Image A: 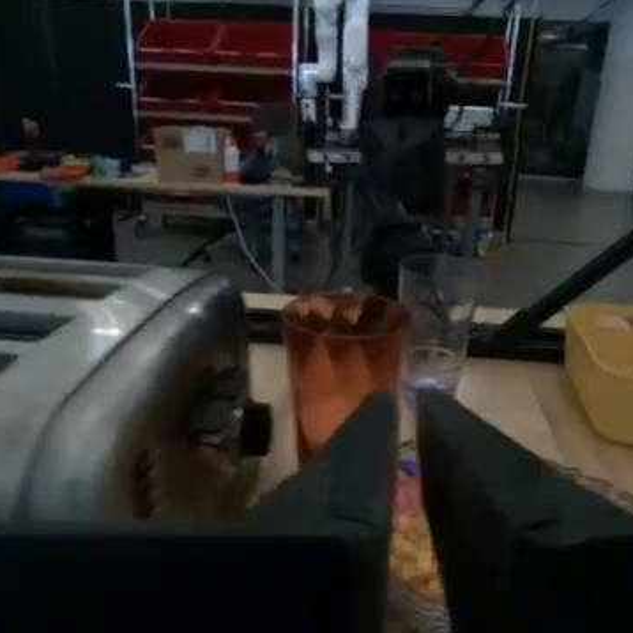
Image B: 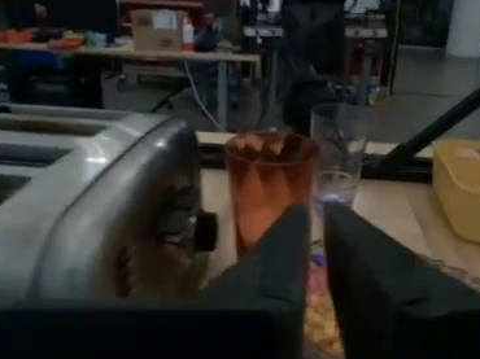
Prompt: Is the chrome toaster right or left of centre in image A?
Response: left

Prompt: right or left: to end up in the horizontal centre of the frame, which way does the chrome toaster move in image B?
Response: right

